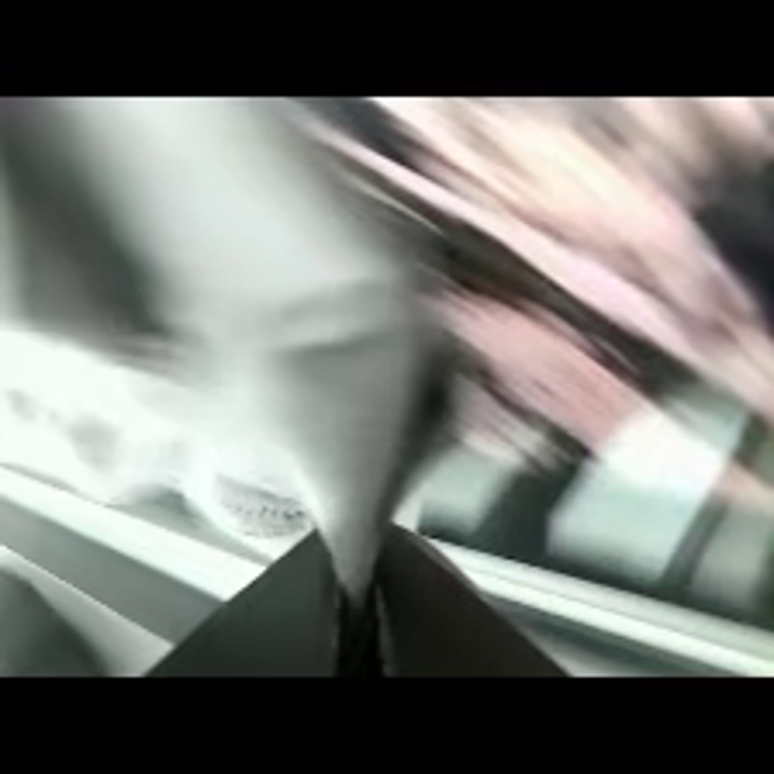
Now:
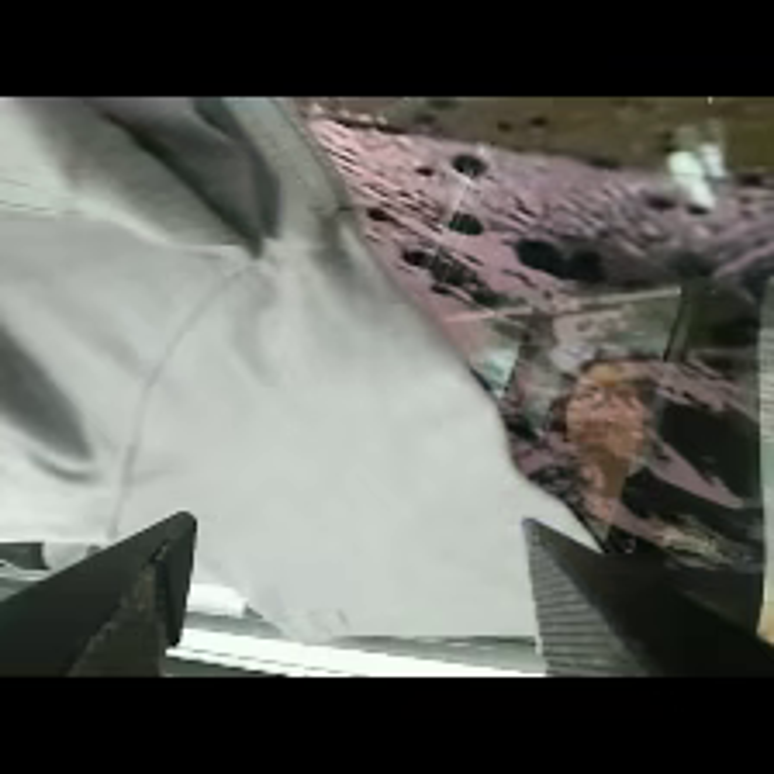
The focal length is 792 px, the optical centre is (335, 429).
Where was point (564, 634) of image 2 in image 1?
on the gripper
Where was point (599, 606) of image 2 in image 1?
on the gripper
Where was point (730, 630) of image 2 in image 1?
on the gripper
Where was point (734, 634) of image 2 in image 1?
on the gripper
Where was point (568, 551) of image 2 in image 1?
on the gripper
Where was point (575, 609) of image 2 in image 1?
on the gripper
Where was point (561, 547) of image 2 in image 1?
on the gripper
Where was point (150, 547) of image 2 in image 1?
on the gripper
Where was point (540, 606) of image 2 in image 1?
on the gripper
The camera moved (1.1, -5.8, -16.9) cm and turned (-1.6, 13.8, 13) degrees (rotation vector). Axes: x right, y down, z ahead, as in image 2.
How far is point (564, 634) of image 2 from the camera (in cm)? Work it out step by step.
Match in image 1: it moves with the camera, so can't triangulate
Depth ≈ 14.1 cm
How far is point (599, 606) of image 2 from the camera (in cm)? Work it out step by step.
Match in image 1: it moves with the camera, so can't triangulate
Depth ≈ 12.4 cm
